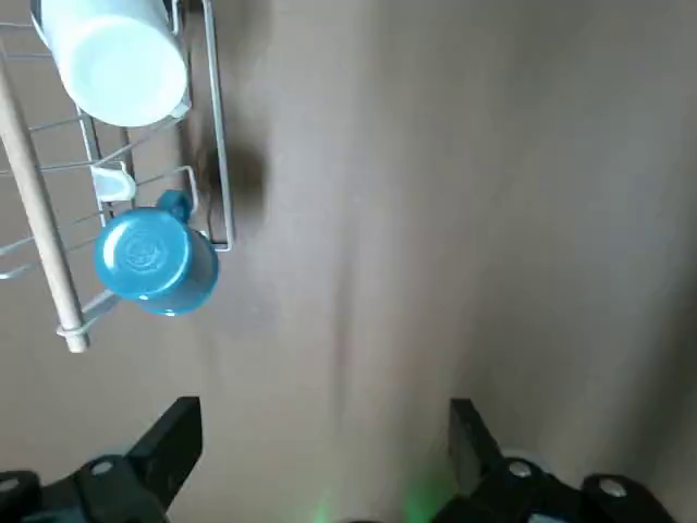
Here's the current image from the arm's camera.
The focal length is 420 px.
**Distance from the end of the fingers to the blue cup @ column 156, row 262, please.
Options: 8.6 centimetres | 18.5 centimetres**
18.5 centimetres

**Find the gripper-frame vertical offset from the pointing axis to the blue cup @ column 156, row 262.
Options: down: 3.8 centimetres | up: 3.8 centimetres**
up: 3.8 centimetres

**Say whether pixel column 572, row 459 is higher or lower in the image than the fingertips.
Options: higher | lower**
lower

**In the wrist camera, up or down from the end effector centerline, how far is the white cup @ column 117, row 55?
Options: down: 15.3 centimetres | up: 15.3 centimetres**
up: 15.3 centimetres

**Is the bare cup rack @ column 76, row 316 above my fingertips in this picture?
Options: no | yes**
yes

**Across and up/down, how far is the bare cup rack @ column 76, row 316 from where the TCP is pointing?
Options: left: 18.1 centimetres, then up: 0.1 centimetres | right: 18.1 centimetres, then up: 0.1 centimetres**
left: 18.1 centimetres, then up: 0.1 centimetres

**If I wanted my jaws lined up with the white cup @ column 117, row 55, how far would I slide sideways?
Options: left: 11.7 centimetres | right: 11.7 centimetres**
left: 11.7 centimetres

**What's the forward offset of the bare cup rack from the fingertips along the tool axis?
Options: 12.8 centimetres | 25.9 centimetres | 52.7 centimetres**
12.8 centimetres

